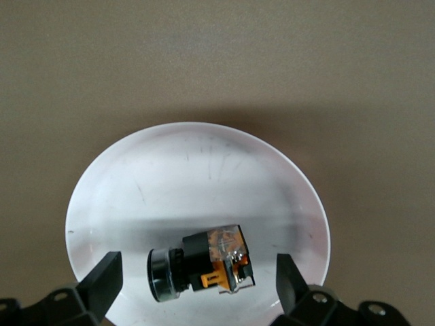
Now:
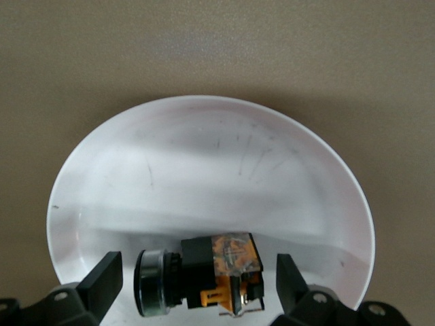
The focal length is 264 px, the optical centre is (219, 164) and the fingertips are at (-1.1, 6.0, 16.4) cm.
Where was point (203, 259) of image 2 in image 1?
[200, 250]
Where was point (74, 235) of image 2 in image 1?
[88, 249]
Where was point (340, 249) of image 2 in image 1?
[305, 224]
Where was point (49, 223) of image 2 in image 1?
[68, 245]
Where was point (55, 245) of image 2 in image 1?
[75, 260]
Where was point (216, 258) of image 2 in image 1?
[211, 248]
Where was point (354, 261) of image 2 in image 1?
[317, 232]
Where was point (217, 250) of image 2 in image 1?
[212, 241]
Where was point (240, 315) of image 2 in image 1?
[236, 291]
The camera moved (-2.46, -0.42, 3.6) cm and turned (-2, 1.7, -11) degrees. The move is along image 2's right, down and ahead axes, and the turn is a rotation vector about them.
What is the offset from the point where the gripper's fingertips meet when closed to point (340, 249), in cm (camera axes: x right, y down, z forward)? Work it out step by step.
Match in image 1: (305, 224)
Lens distortion: small
With the camera's turn undone = (305, 224) rotated by (2, -1.7, 11) degrees = (284, 228)
Parallax in x = 284 - 340 = -56 px
Pixels from centre = 284 - 219 = 65 px
Depth = (focal length * move right - pixels from centre * move ahead) / parallax = (264 * (-2.46) - 65 * 3.6) / (-56) = (-649.44 - 234) / (-56) = -883.44 / (-56) = 15.8 cm
Right of the camera = (x - centre x) * depth / focal length = (340 - 219) * 15.8 / 264 = 7.2 cm
Down from the camera = (y - centre y) * depth / focal length = (249 - 164) * 15.8 / 264 = 5.1 cm
From the fingertips = (right, down, depth) - fingertips = (7.2, 5.1, 15.8) - (-1.1, 6.0, 16.4) = (8.3, -0.9, -0.6) cm
Between the fingers? no
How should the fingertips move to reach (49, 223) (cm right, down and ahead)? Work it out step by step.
Match in image 1: (68, 245)
Lens distortion: small
With the camera's turn undone = (68, 245) rotated by (2, -1.7, 11) degrees = (47, 205)
Parallax in y = 205 - 223 = -18 px
Pixels from centre = 205 - 164 = 41 px
Depth = (focal length * move down - pixels from centre * move ahead) / parallax = (264 * (-0.42) - 41 * 3.6) / (-18) = (-110.88 - 147.6) / (-18) = -258.48 / (-18) = 14.4 cm
Right of the camera = (x - centre x) * depth / focal length = (49 - 219) * 14.4 / 264 = -9.3 cm
Down from the camera = (y - centre y) * depth / focal length = (223 - 164) * 14.4 / 264 = 3.2 cm
From the fingertips = (right, down, depth) - fingertips = (-9.3, 3.2, 14.4) - (-1.1, 6.0, 16.4) = (-8.2, -2.8, -2.0) cm
Between the fingers? no
